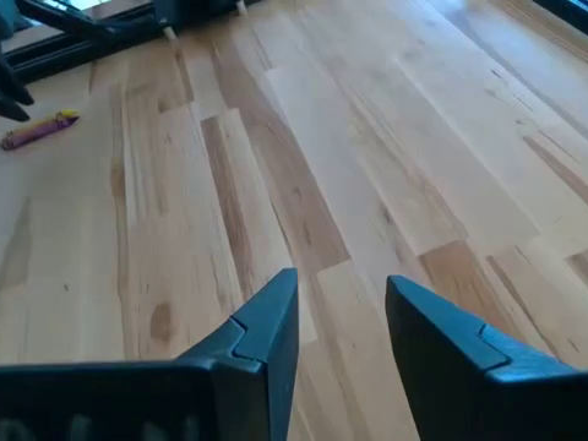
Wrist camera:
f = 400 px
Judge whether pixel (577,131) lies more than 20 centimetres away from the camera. yes
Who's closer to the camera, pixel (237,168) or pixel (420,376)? pixel (420,376)
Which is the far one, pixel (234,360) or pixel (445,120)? pixel (445,120)
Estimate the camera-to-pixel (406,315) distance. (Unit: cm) 8.8 centimetres
